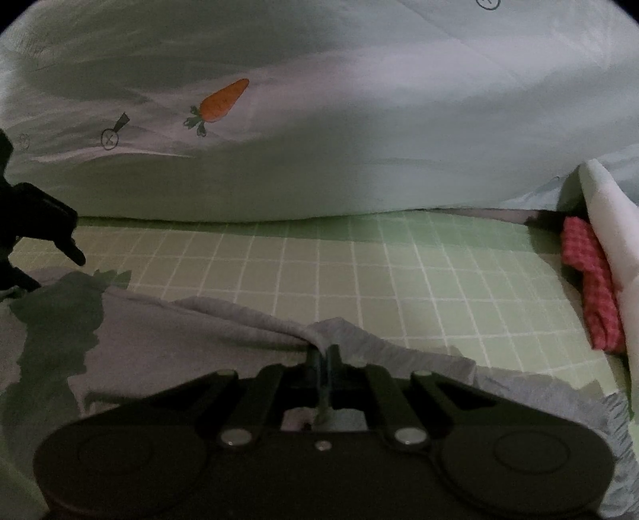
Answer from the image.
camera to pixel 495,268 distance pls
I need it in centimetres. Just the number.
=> 31.4
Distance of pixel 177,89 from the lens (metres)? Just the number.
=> 0.195
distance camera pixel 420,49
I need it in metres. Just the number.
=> 0.179
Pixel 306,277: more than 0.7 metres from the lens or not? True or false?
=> False.
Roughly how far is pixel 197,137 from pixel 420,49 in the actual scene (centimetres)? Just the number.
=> 20.4
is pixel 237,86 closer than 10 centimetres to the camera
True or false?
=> False.
